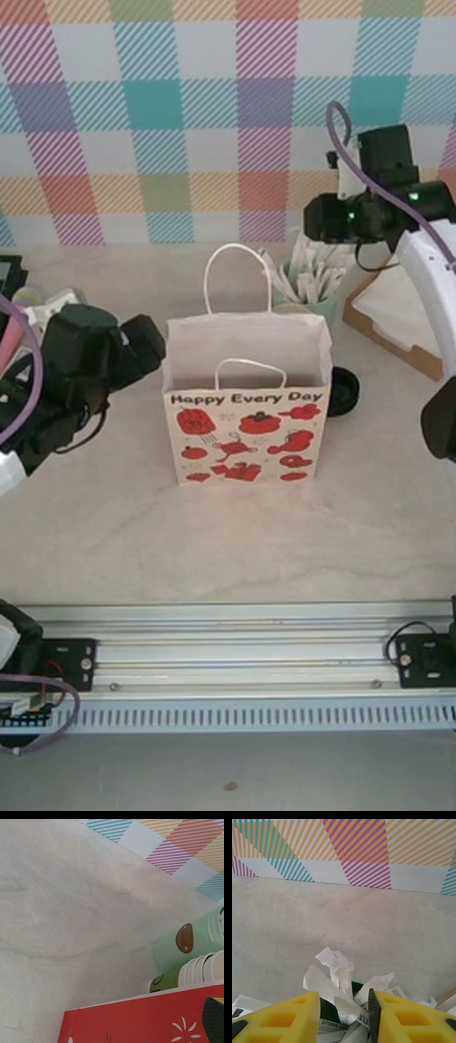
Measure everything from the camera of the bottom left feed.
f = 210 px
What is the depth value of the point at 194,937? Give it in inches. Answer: The depth is 14.8in.
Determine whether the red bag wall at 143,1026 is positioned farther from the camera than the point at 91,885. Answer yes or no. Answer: No.
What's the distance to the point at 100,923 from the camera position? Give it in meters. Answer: Maybe 0.422m.
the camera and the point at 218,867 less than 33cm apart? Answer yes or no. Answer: No.
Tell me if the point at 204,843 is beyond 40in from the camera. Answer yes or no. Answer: No.
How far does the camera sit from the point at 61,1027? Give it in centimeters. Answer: I'd estimate 31.2cm.
